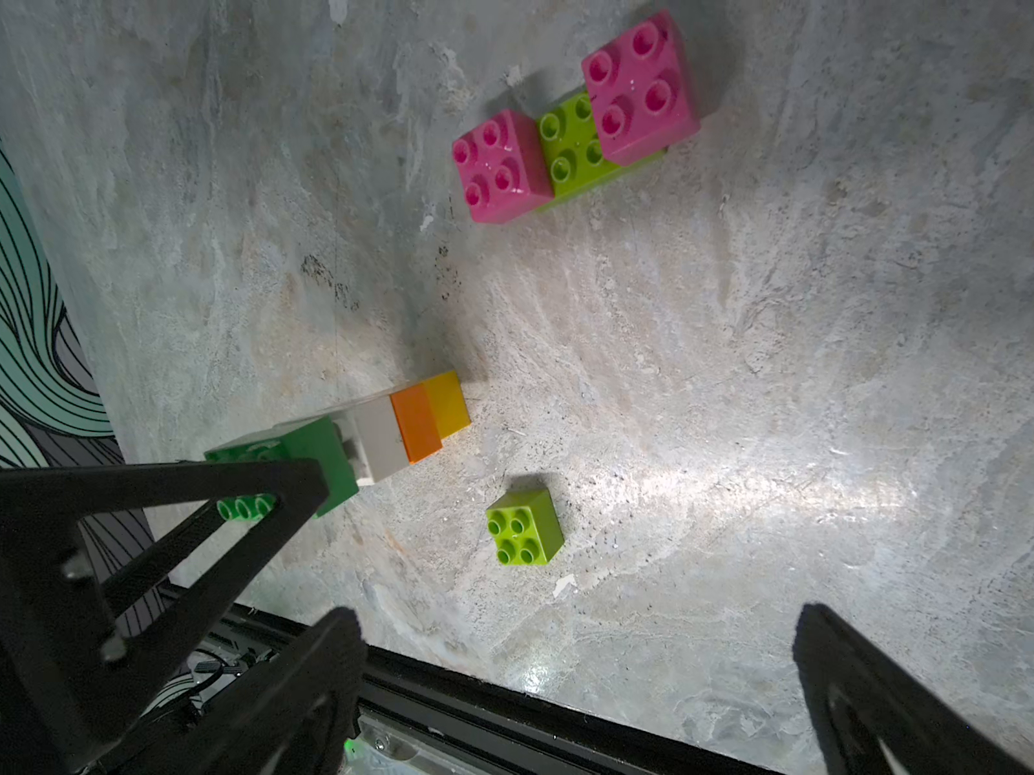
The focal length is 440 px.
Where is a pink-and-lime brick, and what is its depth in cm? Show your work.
Position in the image: (501, 164)
Opposite edges: (461, 178), (542, 155)
Size in the image = √((542 - 461)² + (178 - 155)²) = 84 px
True size ≈ 3.6 cm
Depth = focal length × true size / size in the image = 440 × 3.6 / 84 = 18.9 cm
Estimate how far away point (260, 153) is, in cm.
28.6
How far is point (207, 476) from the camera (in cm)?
12.9
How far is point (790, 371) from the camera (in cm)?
17.2
